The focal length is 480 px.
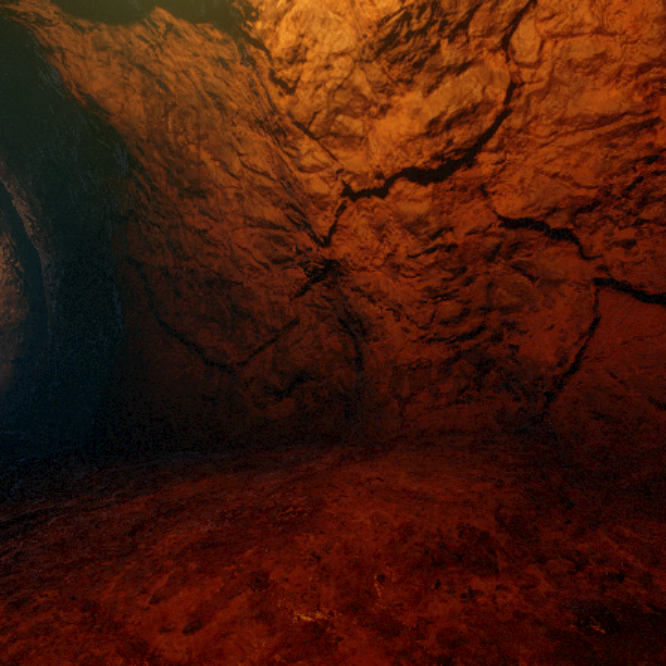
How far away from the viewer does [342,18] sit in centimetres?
384

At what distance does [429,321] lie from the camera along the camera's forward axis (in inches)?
167

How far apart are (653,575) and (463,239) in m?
2.69

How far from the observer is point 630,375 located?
3.25 metres

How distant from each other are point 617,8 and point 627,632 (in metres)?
3.41

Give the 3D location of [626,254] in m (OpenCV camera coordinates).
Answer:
(1.97, -0.52, 3.47)

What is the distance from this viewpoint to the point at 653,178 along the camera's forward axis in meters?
3.32

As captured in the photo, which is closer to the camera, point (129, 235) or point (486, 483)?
point (486, 483)

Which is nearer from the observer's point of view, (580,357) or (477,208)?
(580,357)

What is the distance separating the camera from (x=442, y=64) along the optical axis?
12.1ft

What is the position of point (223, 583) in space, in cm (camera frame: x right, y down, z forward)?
(-54, 122, 222)

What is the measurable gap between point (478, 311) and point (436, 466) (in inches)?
61.6

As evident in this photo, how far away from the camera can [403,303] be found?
4.34 m

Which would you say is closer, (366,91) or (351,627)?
(351,627)

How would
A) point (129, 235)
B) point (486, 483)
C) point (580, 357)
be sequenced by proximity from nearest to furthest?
point (486, 483)
point (580, 357)
point (129, 235)

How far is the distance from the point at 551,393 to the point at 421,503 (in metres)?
1.51

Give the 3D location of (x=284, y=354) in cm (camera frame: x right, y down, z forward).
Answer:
(-54, 25, 513)

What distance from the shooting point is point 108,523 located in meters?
3.14

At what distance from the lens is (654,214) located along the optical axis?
11.0 feet

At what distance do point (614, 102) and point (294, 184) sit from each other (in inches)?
98.5

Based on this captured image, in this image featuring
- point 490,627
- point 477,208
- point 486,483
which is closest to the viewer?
point 490,627

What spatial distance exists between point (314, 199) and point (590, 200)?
7.11ft

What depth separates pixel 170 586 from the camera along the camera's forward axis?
7.38ft
